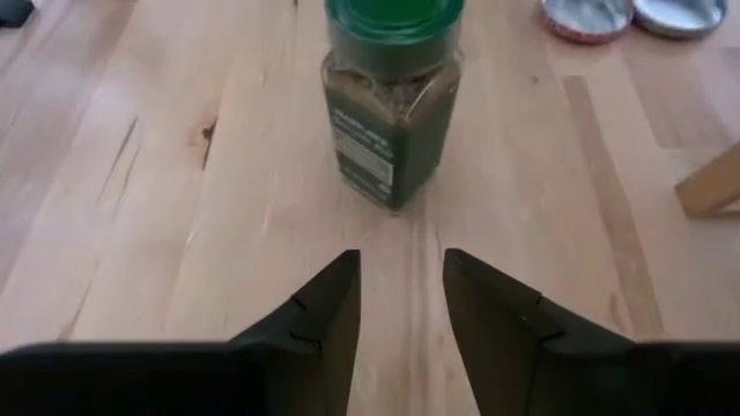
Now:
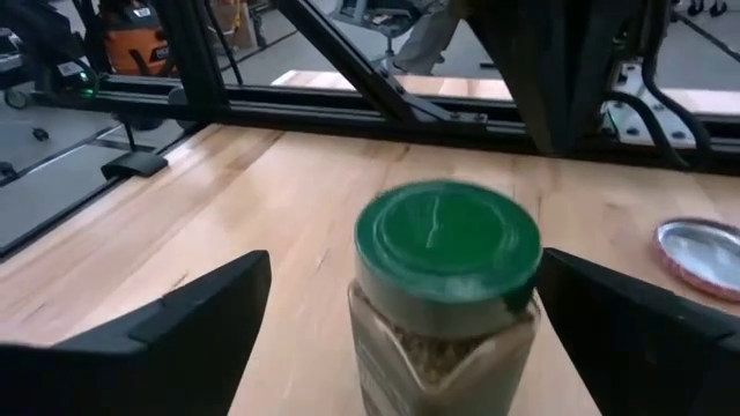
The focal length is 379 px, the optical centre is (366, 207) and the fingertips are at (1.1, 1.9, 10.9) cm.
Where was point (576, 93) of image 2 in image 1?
out of view
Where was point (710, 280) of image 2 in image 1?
[575, 29]
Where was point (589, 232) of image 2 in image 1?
[492, 12]
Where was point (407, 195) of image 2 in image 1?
out of view
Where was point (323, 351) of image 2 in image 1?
[295, 148]
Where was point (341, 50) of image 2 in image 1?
out of view
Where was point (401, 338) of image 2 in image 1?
[373, 91]
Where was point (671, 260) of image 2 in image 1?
[550, 19]
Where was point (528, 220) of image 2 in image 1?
out of view
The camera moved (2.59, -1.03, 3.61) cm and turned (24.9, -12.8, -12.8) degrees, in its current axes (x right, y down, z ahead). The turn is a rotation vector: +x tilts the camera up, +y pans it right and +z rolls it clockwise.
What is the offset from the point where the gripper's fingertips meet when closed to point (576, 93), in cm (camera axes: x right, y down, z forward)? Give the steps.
In image 1: out of view, so can't triangulate
Depth ≈ 14.3 cm
Right of the camera = (x - centre x) · depth / focal length = (576 - 366) · 14.3 / 379 = 7.9 cm
Down from the camera = (y - centre y) · depth / focal length = (93 - 207) · 14.3 / 379 = -4.3 cm
From the fingertips = (right, down, depth) - fingertips = (7.9, -4.3, 14.3) - (1.1, 1.9, 10.9) = (6.8, -6.2, 3.4) cm
Would the fingertips close on that exact spot? no
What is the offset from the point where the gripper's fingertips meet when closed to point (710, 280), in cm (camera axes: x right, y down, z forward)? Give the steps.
In image 1: (575, 29)
Lens distortion: small, but there's too little parallax to triangulate reliably
Depth ≈ 19.4 cm
Right of the camera ≈ 17.9 cm
Down from the camera ≈ 3.8 cm
From the fingertips = (right, down, depth) - fingertips = (17.9, 3.8, 19.4) - (1.1, 1.9, 10.9) = (16.8, 1.9, 8.5) cm
Would the fingertips close on that exact spot? no
